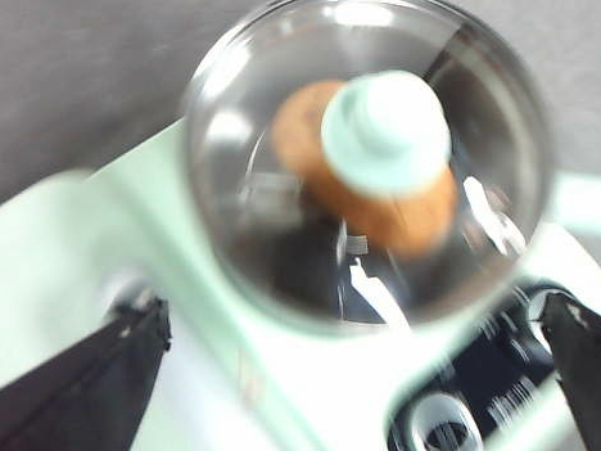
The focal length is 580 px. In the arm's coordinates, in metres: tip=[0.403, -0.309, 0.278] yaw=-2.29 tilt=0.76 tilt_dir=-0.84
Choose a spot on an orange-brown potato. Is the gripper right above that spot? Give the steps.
Orange-brown potato: at (412, 219)
Spot straight below the gripper: (317, 375)
Offset right in the picture ≈ 0.034 m
Offset up in the picture ≈ 0.057 m
Picture right, in the arm's axes = (cos(yaw), sin(yaw)) = (cos(-2.29), sin(-2.29)) = (-0.659, -0.752)
Picture up, in the arm's axes = (-sin(yaw), cos(yaw)) = (0.752, -0.659)
Move = offset right × picture right + offset up × picture up = 0.034 × (-0.659, -0.752) + 0.057 × (0.752, -0.659) = (0.020, -0.063) m
New position = tip + move = (0.403, -0.309) + (0.020, -0.063) = (0.423, -0.372) m
Distance to move = √(0.020² + (-0.063)²) = 0.066 m
Lined up (within 0.02 m)? 0.066 ≥ 0.02, so no
